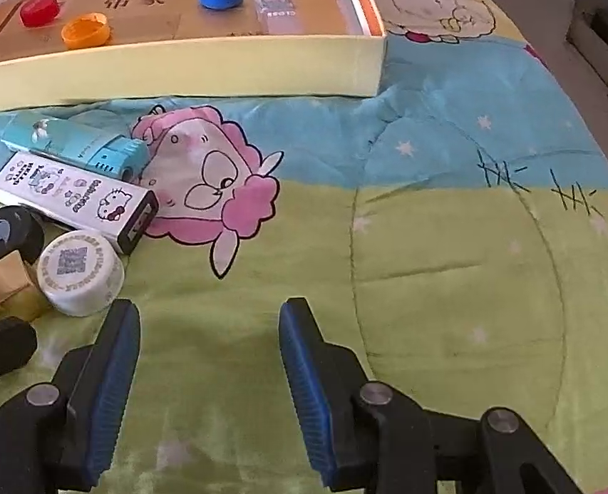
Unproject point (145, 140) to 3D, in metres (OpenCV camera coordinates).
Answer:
(-0.070, -0.047, 0.180)

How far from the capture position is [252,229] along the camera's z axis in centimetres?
15.8

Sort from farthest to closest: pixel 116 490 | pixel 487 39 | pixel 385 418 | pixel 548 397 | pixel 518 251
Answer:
1. pixel 487 39
2. pixel 518 251
3. pixel 548 397
4. pixel 116 490
5. pixel 385 418

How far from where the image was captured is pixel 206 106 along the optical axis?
0.19m

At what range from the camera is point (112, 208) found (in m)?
0.15

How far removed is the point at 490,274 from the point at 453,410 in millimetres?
52

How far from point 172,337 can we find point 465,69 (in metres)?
0.20

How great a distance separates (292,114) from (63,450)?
0.534 feet

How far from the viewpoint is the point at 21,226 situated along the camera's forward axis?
14.3 cm

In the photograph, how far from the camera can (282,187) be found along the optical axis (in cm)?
16.9

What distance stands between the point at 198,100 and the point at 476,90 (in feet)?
0.48

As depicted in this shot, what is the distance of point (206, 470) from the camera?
11.2cm

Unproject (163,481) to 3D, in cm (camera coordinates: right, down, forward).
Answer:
(-3.6, 6.9, 10.9)

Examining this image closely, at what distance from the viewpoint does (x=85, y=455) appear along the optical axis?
0.06 meters

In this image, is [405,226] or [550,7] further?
[550,7]

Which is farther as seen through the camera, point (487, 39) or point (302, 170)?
point (487, 39)

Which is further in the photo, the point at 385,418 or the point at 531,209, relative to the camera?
the point at 531,209

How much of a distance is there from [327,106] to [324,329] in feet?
0.35

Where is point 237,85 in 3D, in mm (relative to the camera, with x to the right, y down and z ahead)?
(-30, -76, 194)

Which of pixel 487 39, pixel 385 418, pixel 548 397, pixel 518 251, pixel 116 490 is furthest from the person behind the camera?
pixel 487 39

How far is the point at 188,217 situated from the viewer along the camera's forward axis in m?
0.16

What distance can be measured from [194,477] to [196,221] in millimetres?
91

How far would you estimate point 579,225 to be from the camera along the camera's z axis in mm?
164
